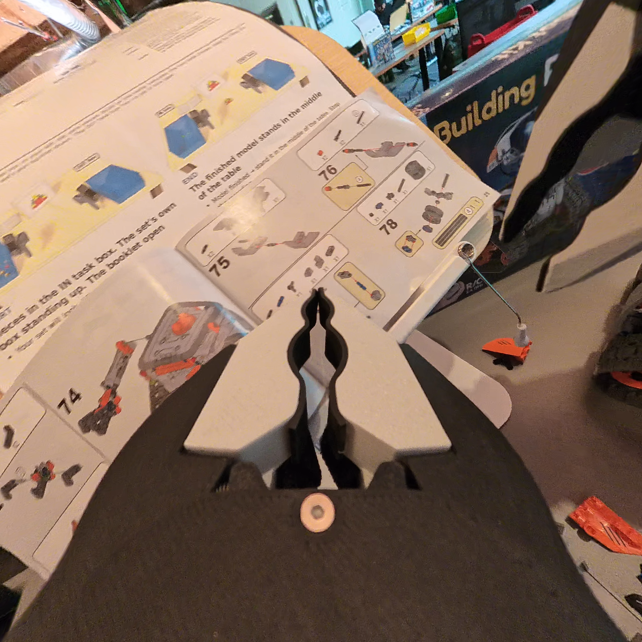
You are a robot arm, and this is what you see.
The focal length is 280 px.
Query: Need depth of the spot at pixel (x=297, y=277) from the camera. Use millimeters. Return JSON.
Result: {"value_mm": 170}
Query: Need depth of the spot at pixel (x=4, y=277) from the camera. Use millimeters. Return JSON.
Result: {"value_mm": 150}
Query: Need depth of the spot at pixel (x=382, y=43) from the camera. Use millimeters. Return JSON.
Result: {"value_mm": 3446}
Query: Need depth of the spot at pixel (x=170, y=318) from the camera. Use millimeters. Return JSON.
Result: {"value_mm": 142}
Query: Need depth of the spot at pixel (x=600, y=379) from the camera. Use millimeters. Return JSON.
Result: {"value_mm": 251}
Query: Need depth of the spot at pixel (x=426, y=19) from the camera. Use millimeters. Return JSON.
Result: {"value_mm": 4183}
